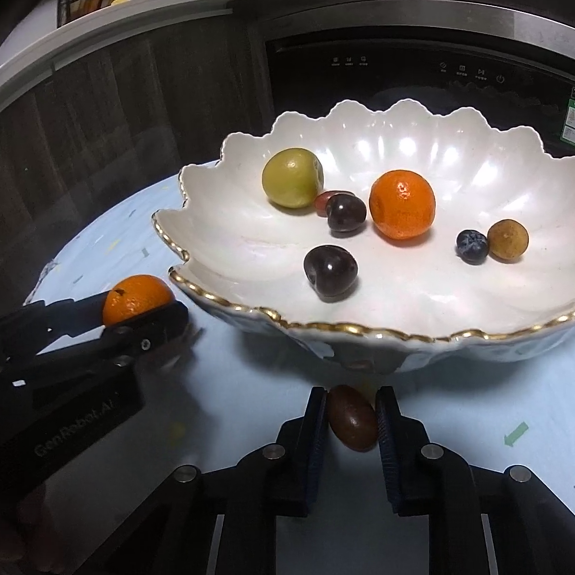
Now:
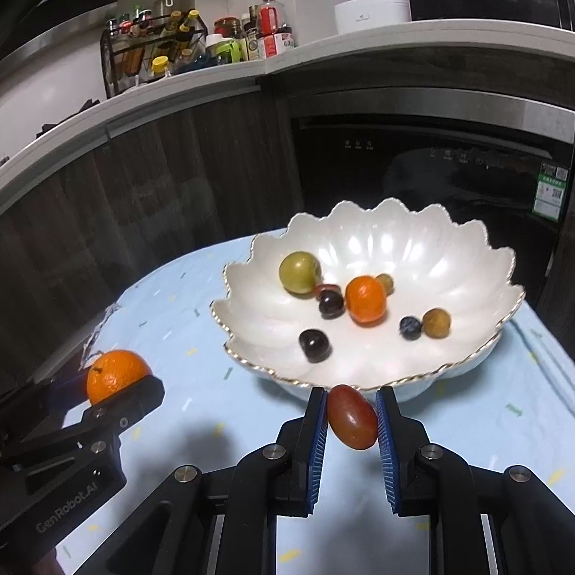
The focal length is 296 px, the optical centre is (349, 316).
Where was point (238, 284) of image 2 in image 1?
[201, 195]
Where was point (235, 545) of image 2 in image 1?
on the gripper
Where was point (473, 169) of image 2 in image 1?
[491, 87]
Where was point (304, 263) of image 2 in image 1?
[301, 161]
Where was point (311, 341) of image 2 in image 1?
[328, 266]
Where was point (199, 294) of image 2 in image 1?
[148, 233]
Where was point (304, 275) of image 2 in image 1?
[300, 178]
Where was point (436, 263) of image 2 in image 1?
[475, 174]
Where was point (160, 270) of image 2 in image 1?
[105, 216]
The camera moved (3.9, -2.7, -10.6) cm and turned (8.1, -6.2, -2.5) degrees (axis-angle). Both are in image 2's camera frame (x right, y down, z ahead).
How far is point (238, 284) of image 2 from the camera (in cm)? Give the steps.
In image 1: (201, 195)
Lens distortion: too large to triangulate
Depth ≈ 29.2 cm
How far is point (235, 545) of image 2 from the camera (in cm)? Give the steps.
In image 1: it moves with the camera, so can't triangulate
Depth ≈ 4.2 cm
